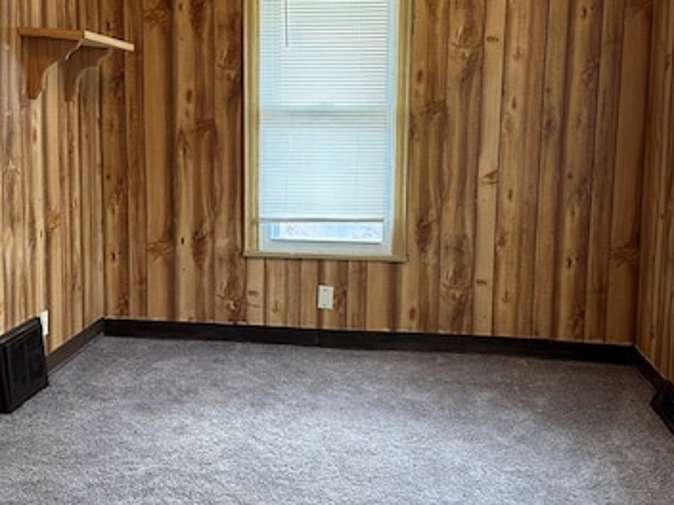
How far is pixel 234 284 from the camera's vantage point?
4.28m

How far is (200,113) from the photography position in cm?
416

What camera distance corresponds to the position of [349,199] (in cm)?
413

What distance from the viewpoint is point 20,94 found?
11.0 feet

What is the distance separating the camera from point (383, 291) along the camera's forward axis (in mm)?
4171

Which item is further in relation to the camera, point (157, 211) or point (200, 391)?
point (157, 211)

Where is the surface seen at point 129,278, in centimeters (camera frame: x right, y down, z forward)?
(-117, 14, 436)

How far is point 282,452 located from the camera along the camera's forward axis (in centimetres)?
291

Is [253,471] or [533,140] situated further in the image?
[533,140]

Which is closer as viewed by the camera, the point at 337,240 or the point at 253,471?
the point at 253,471

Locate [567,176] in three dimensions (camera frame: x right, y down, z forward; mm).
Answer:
(1163, -384, 3957)

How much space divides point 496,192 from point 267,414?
65.0 inches

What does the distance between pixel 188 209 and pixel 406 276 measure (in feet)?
4.07

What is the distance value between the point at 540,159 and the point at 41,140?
2.43 metres

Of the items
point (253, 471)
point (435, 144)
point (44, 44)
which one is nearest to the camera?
point (253, 471)

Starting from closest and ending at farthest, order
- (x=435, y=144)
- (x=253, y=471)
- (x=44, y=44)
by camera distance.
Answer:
(x=253, y=471) < (x=44, y=44) < (x=435, y=144)

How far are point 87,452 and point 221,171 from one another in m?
1.79

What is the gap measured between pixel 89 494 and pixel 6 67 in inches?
70.7

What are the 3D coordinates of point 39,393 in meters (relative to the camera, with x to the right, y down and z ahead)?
(-1.32, 0.62, 3.44)

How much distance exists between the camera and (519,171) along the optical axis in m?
3.98

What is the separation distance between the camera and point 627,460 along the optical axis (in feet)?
9.45

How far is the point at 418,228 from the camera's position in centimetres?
410

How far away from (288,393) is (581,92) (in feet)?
6.74
